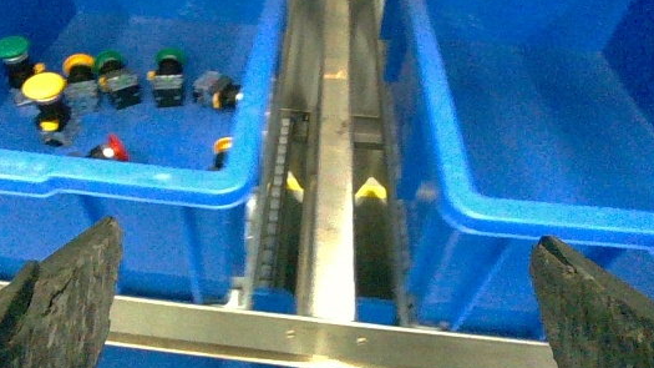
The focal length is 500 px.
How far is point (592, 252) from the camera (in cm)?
30.5
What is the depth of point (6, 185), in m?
0.295
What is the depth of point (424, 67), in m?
0.411
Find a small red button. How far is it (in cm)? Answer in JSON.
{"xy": [115, 146], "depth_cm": 51.2}
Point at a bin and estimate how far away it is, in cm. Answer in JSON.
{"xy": [67, 169], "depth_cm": 29.7}
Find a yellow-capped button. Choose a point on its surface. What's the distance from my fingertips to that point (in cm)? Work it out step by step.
Where the fingertips would meet: pixel (319, 235), depth ≈ 10.2 cm
Yellow-capped button: pixel (45, 87), depth ≈ 51.7 cm
Ahead = object depth − fingertip depth = 51.7 − 10.2 = 41.5 cm
Right of the fingertips ≈ -25.0 cm
Down from the fingertips ≈ -6.6 cm
Distance = √(ahead² + right² + down²) = √(41.5² + (-25.0)² + (-6.6)²) = 48.9 cm
